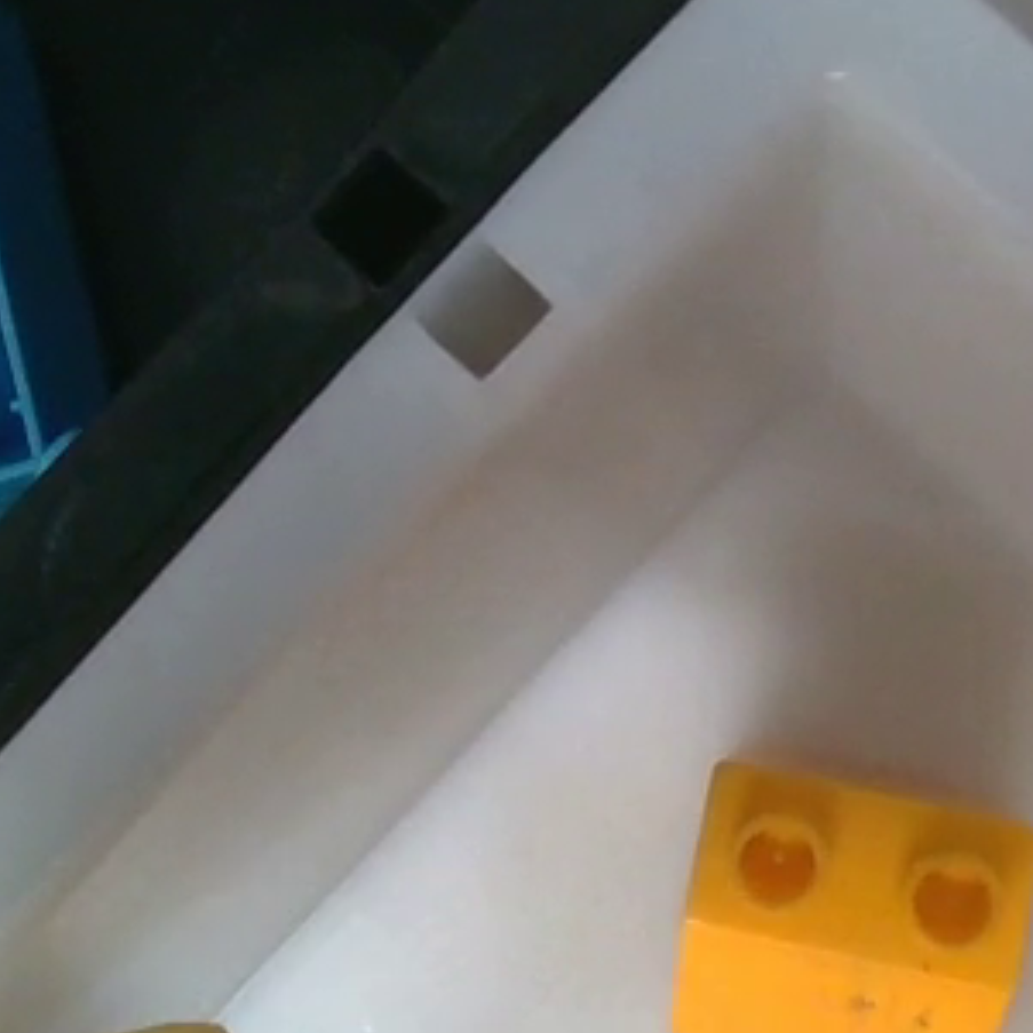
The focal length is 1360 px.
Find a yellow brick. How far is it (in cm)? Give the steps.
Position in the image: (856, 924)
Edge pixels: (692, 899), (1018, 970)
Apparent size = √((1018 − 692)² + (970 − 899)²) = 334 px
Real size ≈ 3.2 cm
Distance from the camera = focal length × real size ÷ apparent size = 1360 × 3.2 ÷ 334 = 13.0 cm
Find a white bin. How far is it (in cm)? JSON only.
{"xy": [914, 447], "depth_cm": 15.6}
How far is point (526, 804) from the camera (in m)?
0.162
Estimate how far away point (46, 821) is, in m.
0.096
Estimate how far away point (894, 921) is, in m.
0.134
